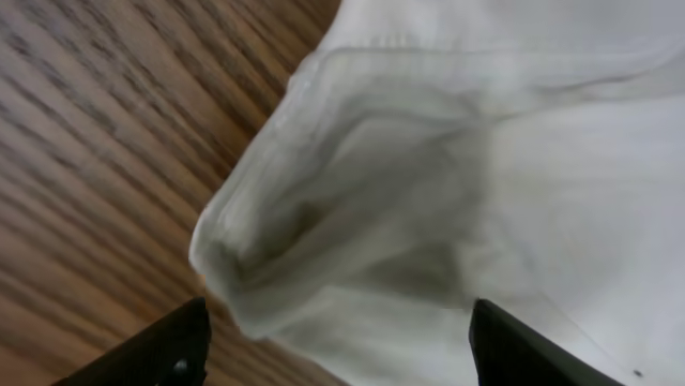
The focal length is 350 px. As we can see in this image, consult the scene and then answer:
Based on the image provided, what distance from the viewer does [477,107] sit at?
8.4cm

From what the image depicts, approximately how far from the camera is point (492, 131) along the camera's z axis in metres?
0.087

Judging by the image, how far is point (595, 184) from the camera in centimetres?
9.9

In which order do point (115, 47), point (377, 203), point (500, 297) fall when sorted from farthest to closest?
point (500, 297), point (377, 203), point (115, 47)

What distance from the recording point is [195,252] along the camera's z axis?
0.094m

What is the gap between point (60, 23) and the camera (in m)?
0.067

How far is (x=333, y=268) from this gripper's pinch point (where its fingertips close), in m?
0.013

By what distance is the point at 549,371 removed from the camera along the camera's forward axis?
0.061 m

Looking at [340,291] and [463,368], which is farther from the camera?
[463,368]

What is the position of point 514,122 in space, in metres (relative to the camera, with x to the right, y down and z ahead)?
(0.043, -0.018, 0.087)

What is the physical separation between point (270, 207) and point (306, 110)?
0.026 metres

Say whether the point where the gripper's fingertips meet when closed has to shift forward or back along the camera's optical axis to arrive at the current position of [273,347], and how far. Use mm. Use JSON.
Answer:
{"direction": "forward", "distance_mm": 19}

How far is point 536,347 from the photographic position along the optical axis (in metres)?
0.066

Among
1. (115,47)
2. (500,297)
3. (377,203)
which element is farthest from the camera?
(500,297)

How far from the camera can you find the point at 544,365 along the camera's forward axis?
0.205 ft

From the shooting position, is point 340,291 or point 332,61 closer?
point 332,61

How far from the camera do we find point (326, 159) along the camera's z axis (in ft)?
0.278

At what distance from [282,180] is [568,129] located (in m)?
0.075

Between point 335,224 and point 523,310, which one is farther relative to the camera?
point 523,310

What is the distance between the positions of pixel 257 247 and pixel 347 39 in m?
0.056

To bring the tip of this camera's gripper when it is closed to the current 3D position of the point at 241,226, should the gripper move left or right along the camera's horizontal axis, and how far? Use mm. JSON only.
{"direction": "left", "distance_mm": 25}

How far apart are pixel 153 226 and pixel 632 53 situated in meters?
0.125

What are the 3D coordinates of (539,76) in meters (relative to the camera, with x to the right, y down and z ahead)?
(0.047, -0.028, 0.082)

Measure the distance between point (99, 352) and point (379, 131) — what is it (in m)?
0.108

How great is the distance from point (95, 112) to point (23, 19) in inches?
0.76

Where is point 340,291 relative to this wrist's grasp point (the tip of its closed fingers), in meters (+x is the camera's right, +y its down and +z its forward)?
(0.000, -0.004, 0.009)

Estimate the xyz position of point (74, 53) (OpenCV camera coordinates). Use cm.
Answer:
(-5.4, -2.8, 7.0)
